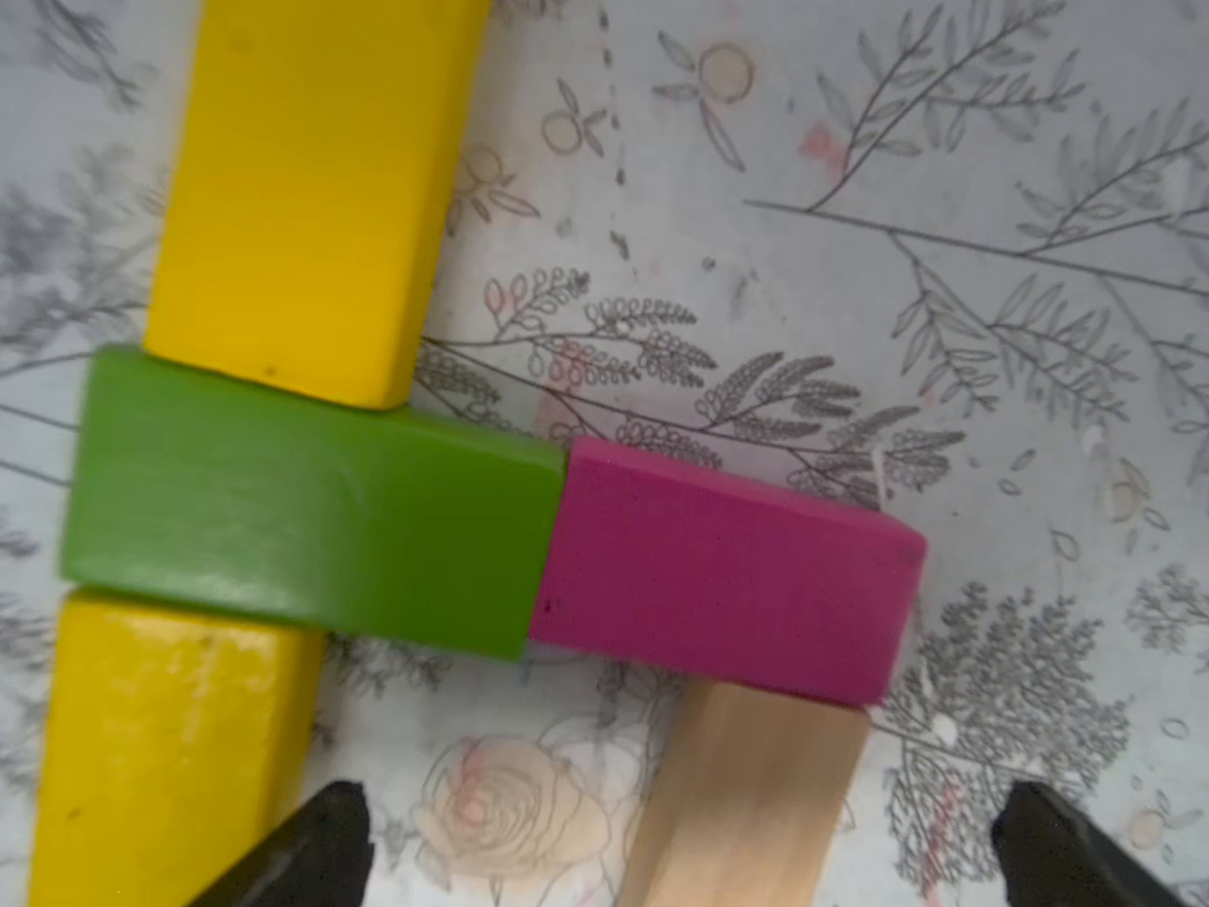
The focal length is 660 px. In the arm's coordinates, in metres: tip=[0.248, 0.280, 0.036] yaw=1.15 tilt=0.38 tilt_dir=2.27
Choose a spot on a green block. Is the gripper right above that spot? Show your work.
Green block: pixel (305, 498)
Spot straight below the gripper: (673, 755)
Error right in the image: about -0.052 m
Error up in the image: about 0.043 m
Image right, in the arm's axes = (cos(yaw), sin(yaw)) = (cos(1.15), sin(1.15)) = (0.408, 0.913)
Image up, in the arm's axes = (-sin(yaw), cos(yaw)) = (-0.913, 0.408)
Move = error right * image right + error up * image up = -0.052 * (0.408, 0.913) + 0.043 * (-0.913, 0.408) = (-0.060, -0.030) m
Goal = tip + move = (0.248, 0.280) + (-0.060, -0.030) = (0.188, 0.250) m
Length of the move = sqrt((-0.060)^2 + (-0.030)^2) = 0.067 m
Lined up (within 0.02 m)? 0.067 >= 0.02, so no
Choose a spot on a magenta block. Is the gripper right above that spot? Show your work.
Magenta block: pixel (732, 570)
Spot straight below the gripper: (673, 755)
Error right in the image: about 0.008 m
Error up in the image: about 0.031 m
Image right, in the arm's axes = (cos(yaw), sin(yaw)) = (cos(1.15), sin(1.15)) = (0.408, 0.913)
Image up, in the arm's axes = (-sin(yaw), cos(yaw)) = (-0.913, 0.408)
Move = error right * image right + error up * image up = 0.008 * (0.408, 0.913) + 0.031 * (-0.913, 0.408) = (-0.025, 0.020) m
Goal = tip + move = (0.248, 0.280) + (-0.025, 0.020) = (0.223, 0.300) m
Length of the move = sqrt((-0.025)^2 + 0.020^2) = 0.032 m
Lined up (within 0.02 m)? 0.032 >= 0.02, so no
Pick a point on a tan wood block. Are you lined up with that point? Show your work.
Tan wood block: pixel (732, 853)
Spot straight below the gripper: (673, 755)
Error right in the image: about 0.010 m
Error up in the image: about -0.017 m
Image right, in the arm's axes = (cos(yaw), sin(yaw)) = (cos(1.15), sin(1.15)) = (0.408, 0.913)
Image up, in the arm's axes = (-sin(yaw), cos(yaw)) = (-0.913, 0.408)
Move = error right * image right + error up * image up = 0.010 * (0.408, 0.913) + (-0.017) * (-0.913, 0.408) = (0.020, 0.002) m
Goal = tip + move = (0.248, 0.280) + (0.020, 0.002) = (0.268, 0.282) m
Length of the move = sqrt(0.020^2 + 0.002^2) = 0.02010 m
Lined up (within 0.02 m)? 0.02010 >= 0.02, so no
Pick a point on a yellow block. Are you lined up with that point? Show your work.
Yellow block: pixel (324, 133)
Spot straight below the gripper: (673, 755)
Error right in the image: about -0.047 m
Error up in the image: about 0.088 m
Image right, in the arm's axes = (cos(yaw), sin(yaw)) = (cos(1.15), sin(1.15)) = (0.408, 0.913)
Image up, in the arm's axes = (-sin(yaw), cos(yaw)) = (-0.913, 0.408)
Move = error right * image right + error up * image up = -0.047 * (0.408, 0.913) + 0.088 * (-0.913, 0.408) = (-0.100, -0.007) m
Goal = tip + move = (0.248, 0.280) + (-0.100, -0.007) = (0.148, 0.273) m
Length of the move = sqrt((-0.100)^2 + (-0.007)^2) = 0.100 m
Lined up (within 0.02 m)? 0.100 >= 0.02, so no
